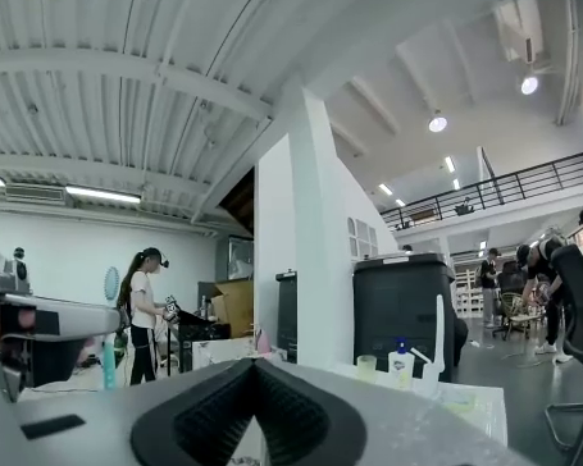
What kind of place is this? A large indoor workshop or lab
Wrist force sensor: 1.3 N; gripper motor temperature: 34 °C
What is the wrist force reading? 1.3 N
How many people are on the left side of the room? There is one person on the left side.
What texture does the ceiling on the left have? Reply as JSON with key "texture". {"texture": "ridged"}
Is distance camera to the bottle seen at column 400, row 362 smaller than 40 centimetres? nope
